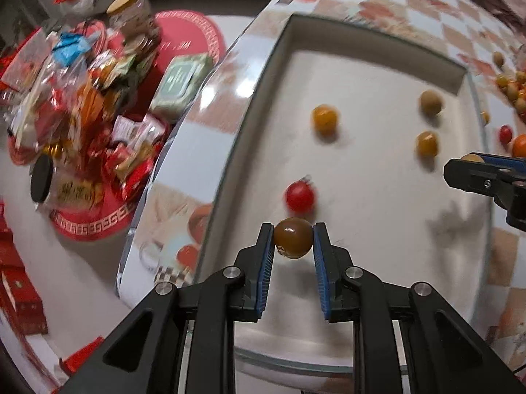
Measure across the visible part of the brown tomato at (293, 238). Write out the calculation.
Real size ≈ 2.2 cm
Opposite edges: (293, 217), (293, 259)
Size in the image = 259 − 217 = 42 px
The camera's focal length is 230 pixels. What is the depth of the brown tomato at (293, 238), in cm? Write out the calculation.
Depth = focal length × real size ÷ size in the image = 230 × 2.2 ÷ 42 = 12.0 cm
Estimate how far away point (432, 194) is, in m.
0.165
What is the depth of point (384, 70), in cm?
20.6
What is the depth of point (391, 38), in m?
0.187
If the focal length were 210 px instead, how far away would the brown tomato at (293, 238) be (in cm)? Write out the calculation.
Depth = focal length × real size ÷ size in the image = 210 × 2.2 ÷ 42 = 11.0 cm
